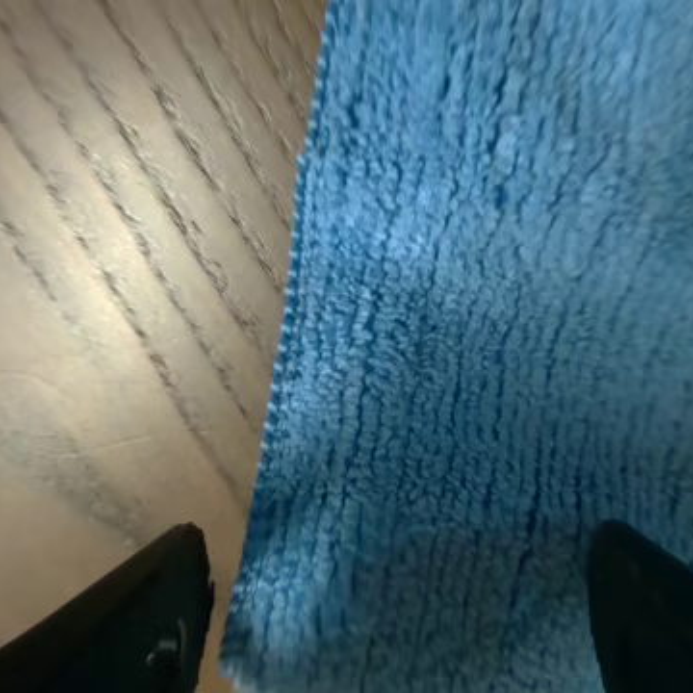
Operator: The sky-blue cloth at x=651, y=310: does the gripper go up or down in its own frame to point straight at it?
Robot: up
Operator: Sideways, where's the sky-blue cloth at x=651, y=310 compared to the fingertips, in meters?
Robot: 0.038 m to the right
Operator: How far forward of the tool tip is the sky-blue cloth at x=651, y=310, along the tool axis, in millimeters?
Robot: 13 mm
